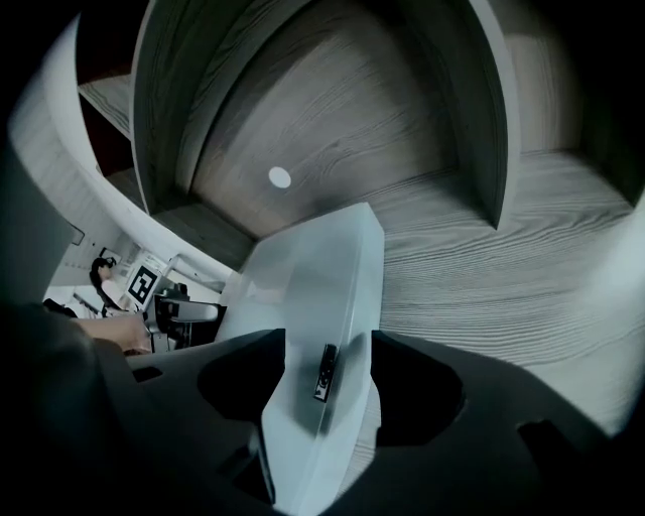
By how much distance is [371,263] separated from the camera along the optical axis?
139 mm

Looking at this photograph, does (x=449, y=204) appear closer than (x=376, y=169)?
Yes

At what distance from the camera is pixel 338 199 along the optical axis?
29.3cm

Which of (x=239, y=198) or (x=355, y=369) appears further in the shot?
(x=239, y=198)

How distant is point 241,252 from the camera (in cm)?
49.6

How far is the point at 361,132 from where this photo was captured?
7.04 inches

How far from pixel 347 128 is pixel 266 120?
0.420 ft

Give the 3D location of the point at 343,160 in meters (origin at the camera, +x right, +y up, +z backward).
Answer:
(0.033, 0.157, -0.224)

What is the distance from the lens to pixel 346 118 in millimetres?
167

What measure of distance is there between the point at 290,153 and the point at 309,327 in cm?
26.6

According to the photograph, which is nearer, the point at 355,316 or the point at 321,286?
the point at 355,316

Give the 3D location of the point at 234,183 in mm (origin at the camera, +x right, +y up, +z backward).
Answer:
(-212, 176, -318)

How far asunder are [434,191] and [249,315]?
0.282 m

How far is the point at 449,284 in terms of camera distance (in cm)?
11.6

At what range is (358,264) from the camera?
130mm

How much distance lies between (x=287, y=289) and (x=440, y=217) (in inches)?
7.49

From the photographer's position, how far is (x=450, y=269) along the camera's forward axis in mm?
121

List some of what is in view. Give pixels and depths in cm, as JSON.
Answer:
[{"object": "flat case", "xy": [313, 293], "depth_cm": 13.1}, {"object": "little dark clip", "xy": [325, 372], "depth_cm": 9.7}]
